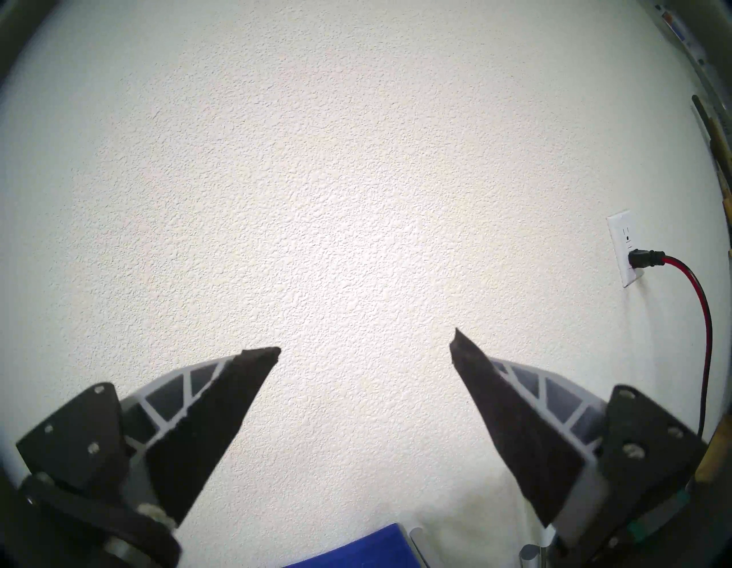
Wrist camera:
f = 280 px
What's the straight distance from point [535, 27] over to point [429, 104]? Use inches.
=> 11.9 in.
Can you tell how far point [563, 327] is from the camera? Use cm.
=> 33.9 cm.
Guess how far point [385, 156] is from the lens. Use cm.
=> 30.4 cm.
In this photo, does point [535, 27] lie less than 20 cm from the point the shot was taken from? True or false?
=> False.
